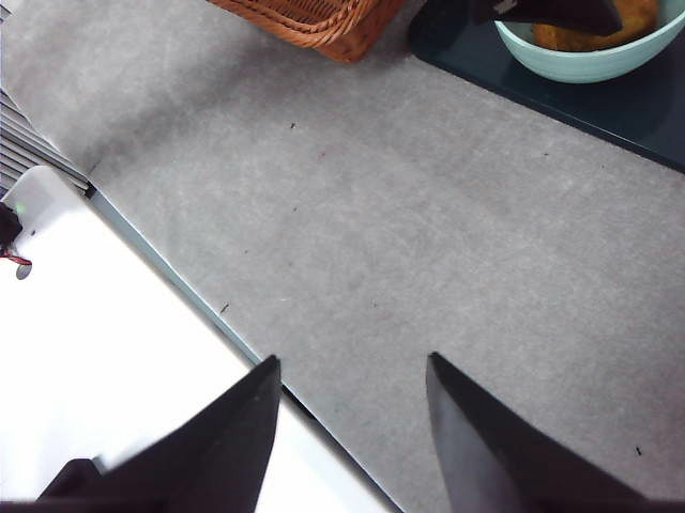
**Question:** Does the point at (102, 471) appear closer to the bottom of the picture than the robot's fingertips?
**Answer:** Yes.

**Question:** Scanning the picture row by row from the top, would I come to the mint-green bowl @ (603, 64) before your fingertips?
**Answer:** Yes.

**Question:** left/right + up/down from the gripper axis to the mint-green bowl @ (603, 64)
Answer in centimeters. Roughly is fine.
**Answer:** 14 cm to the right, 7 cm up.

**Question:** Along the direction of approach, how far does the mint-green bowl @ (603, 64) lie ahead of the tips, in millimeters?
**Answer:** 186 mm.

